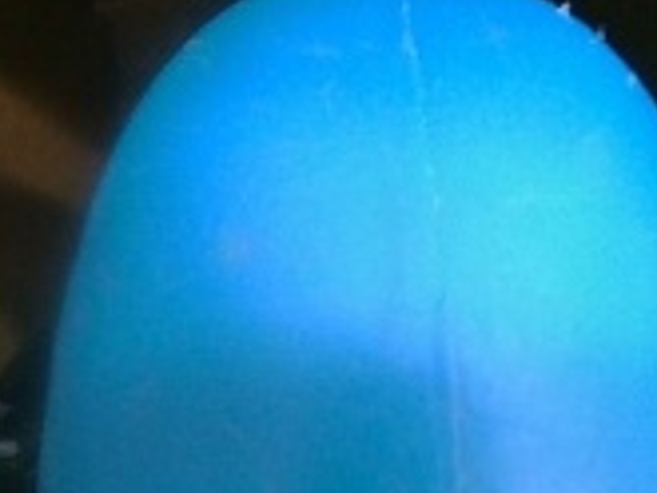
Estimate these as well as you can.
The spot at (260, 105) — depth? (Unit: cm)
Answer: approximately 7.3 centimetres
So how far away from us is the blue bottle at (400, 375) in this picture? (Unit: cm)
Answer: approximately 6.5 centimetres
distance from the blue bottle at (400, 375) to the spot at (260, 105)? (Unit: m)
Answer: approximately 0.025 metres
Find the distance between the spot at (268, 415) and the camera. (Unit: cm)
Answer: approximately 6.4 centimetres
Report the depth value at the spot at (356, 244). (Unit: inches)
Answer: approximately 2.7 inches
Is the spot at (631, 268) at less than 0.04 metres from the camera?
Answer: nope
